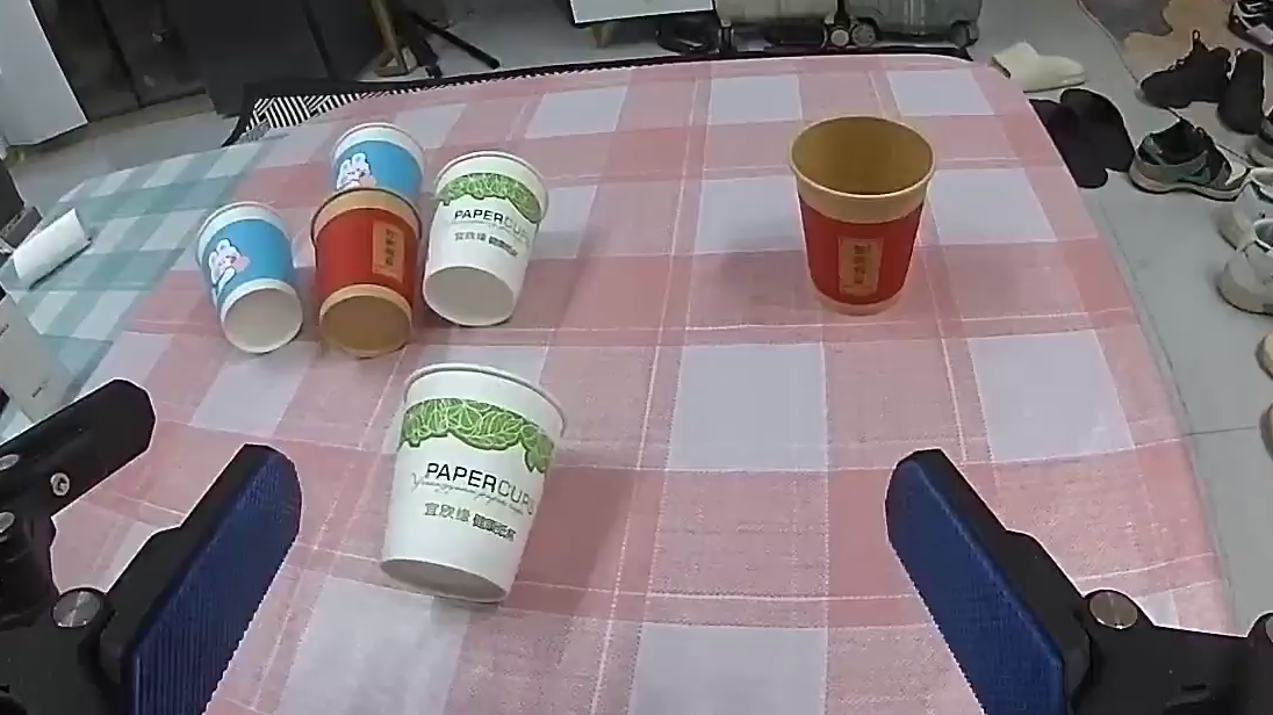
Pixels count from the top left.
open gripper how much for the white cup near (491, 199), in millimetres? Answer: approx. 60 mm
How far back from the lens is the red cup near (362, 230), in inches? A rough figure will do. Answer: approx. 16 in
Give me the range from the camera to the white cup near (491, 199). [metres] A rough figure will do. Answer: approx. 0.41 m
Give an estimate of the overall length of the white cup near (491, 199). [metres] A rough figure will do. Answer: approx. 0.11 m
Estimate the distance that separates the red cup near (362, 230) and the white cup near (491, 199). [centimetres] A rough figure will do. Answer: approx. 8 cm
